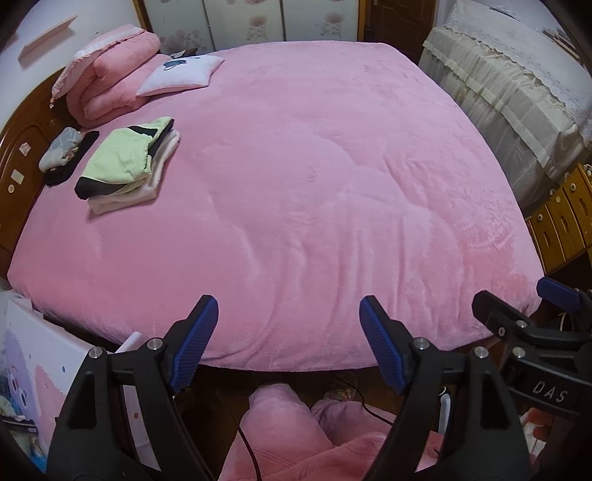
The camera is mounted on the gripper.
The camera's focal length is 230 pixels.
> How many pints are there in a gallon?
Eight pints
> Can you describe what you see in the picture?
Black gripper jaws with blue pads are held in front of a large bed with a pink cover, with folded clothes, a white pillow and rolled-up pink bedding on its left side.
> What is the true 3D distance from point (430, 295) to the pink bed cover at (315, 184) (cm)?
~39.4 cm
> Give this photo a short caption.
Bedroom seen from a hand-held gripper
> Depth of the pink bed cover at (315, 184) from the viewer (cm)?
~57.8 cm
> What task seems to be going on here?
Someone seems to be tidying up or folding clothes on a bed.
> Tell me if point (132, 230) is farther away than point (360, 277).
yes
